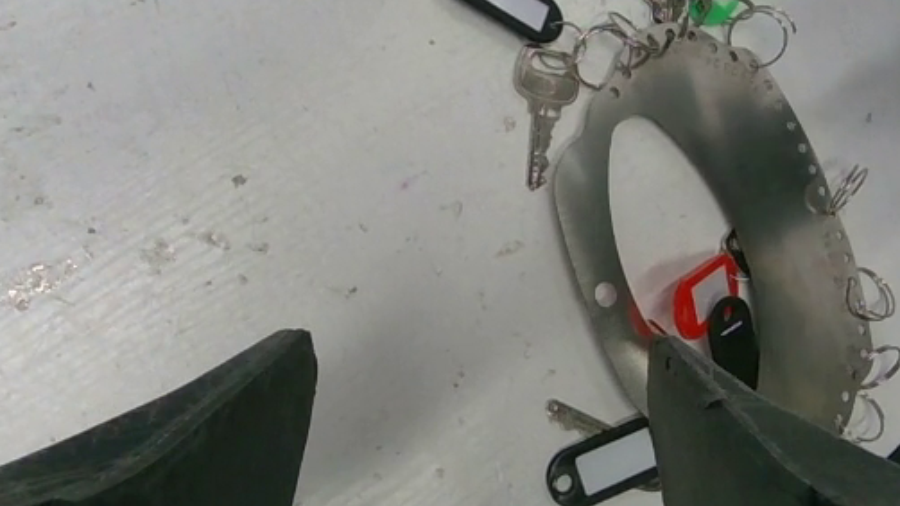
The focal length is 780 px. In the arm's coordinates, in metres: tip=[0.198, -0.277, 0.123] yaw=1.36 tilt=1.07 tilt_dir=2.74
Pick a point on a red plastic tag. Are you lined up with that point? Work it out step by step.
Red plastic tag: pixel (703, 293)
Spot straight below the gripper: (378, 358)
Gap right in the picture ≈ 0.121 m
Gap up in the picture ≈ 0.027 m
Picture right, in the arm's axes = (cos(yaw), sin(yaw)) = (cos(1.36), sin(1.36)) = (0.209, 0.978)
Picture up, in the arm's axes = (-sin(yaw), cos(yaw)) = (-0.978, 0.209)
Move = gap right × picture right + gap up × picture up = 0.121 × (0.209, 0.978) + 0.027 × (-0.978, 0.209) = (-0.001, 0.124) m
Goal = tip + move = (0.198, -0.277) + (-0.001, 0.124) = (0.197, -0.153) m
Length of the move = √((-0.001)² + 0.124²) = 0.124 m
Lined up (within 0.02 m)? 0.124 ≥ 0.02, so no
